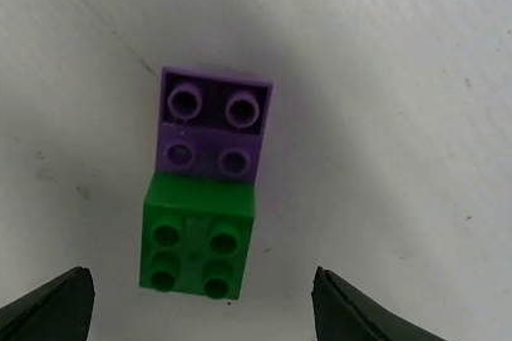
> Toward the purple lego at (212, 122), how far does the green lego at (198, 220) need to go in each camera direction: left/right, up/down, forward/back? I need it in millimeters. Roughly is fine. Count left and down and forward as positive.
(-4, -29, +5)
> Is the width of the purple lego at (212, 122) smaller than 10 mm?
Nope.
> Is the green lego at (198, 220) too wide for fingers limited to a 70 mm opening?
Nope.
